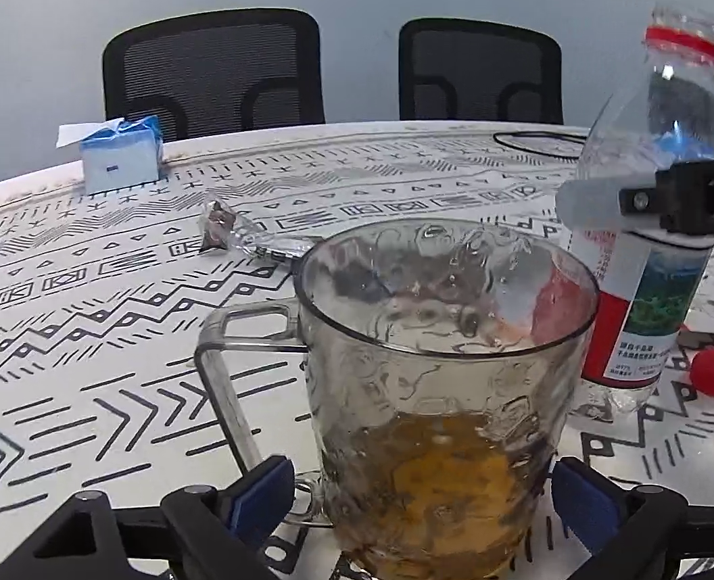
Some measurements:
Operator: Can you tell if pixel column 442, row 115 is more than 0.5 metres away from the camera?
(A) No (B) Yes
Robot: (B) Yes
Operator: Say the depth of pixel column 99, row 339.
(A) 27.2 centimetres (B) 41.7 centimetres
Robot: (A) 27.2 centimetres
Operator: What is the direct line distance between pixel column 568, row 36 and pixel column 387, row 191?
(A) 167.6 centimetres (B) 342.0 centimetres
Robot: (A) 167.6 centimetres
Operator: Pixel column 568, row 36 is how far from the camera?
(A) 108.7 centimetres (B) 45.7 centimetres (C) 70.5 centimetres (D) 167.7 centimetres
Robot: (D) 167.7 centimetres
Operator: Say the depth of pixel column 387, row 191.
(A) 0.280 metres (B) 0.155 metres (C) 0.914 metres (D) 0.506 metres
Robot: (D) 0.506 metres
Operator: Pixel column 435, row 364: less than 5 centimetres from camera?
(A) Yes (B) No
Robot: (B) No
